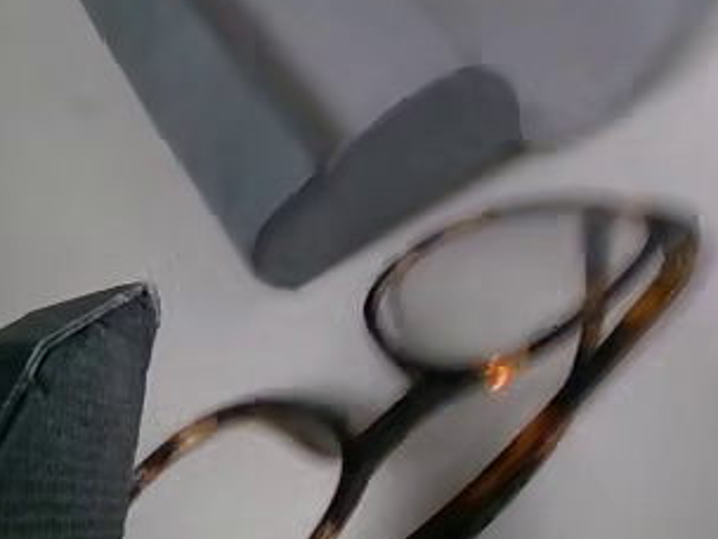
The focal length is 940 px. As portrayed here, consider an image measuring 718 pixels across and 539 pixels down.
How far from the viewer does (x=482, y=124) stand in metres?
0.189

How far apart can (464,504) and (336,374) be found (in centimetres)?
3.3

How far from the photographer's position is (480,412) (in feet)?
0.548

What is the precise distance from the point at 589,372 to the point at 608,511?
1.02 inches

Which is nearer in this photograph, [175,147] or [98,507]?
[98,507]

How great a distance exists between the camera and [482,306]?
0.178 m

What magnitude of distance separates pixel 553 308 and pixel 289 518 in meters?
0.062

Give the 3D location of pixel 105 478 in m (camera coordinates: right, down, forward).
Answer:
(-0.023, 0.019, 0.084)

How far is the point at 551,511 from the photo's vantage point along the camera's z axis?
0.156 meters

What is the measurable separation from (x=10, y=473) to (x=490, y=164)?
0.463 feet

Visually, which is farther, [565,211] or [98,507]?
[565,211]

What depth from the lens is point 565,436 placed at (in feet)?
0.533

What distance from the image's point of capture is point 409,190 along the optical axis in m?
0.187

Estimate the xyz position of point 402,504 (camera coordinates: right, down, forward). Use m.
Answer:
(0.008, 0.040, 0.160)

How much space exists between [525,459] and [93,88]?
127 millimetres

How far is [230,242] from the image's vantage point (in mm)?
189

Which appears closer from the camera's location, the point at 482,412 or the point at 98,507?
the point at 98,507

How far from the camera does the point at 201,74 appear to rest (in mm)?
191

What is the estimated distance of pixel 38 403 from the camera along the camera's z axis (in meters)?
0.072

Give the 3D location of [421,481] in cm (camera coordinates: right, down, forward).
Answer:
(1.1, 3.7, 16.2)

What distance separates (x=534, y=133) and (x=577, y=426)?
65mm
